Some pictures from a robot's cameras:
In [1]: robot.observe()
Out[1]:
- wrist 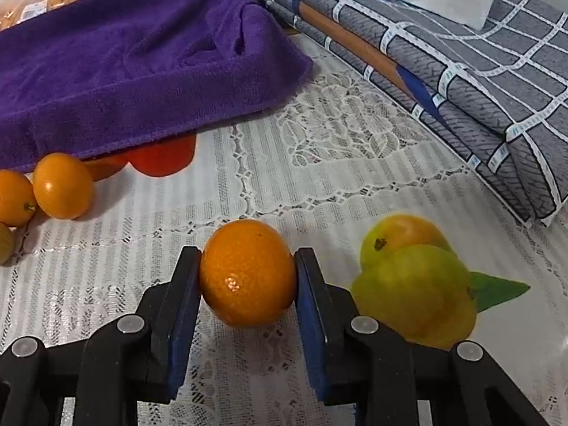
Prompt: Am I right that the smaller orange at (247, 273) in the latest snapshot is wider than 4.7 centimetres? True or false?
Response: false

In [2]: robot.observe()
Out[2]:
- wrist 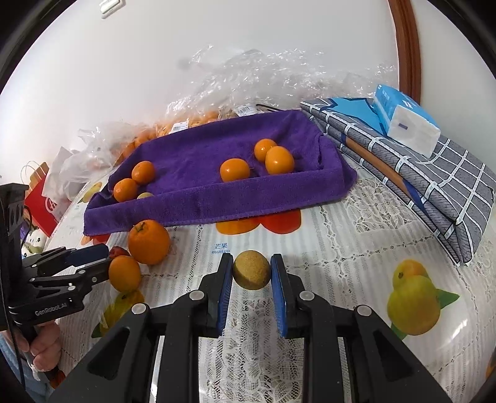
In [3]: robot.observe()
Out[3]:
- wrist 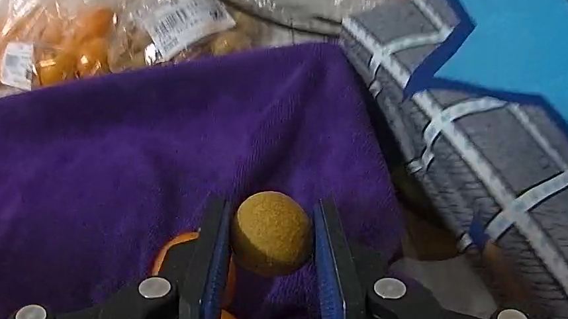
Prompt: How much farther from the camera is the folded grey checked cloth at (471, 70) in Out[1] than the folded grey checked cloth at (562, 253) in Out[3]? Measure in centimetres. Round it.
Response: 6 centimetres

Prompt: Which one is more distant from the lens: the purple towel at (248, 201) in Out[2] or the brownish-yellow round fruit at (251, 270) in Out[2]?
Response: the purple towel

